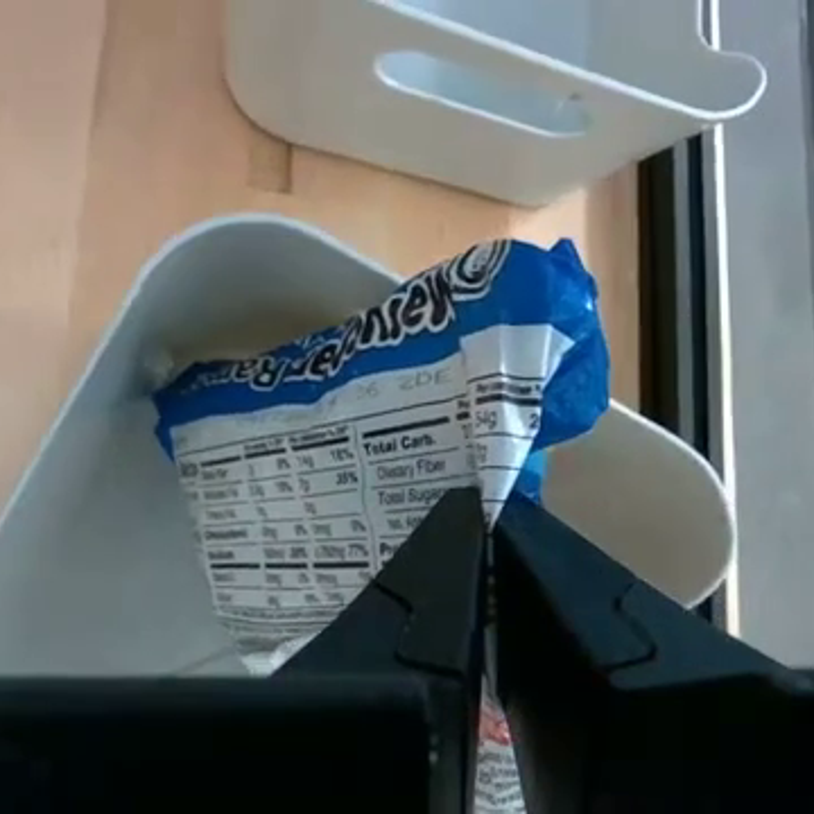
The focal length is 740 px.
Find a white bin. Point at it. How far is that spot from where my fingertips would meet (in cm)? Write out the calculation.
Where the fingertips would meet: at (498, 529), depth ≈ 10.9 cm
White bin: at (396, 98), depth ≈ 18.6 cm
Forward = object depth - fingertip depth = 18.6 - 10.9 = 7.7 cm
Right of the fingertips ≈ -1.8 cm
Down from the fingertips ≈ -9.6 cm
Straight-line distance = √(forward² + right² + down²) = √(7.7² + (-1.8)² + (-9.6)²) = 12.4 cm
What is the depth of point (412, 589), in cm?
7.3
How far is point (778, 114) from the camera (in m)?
1.53
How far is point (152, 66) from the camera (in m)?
0.21
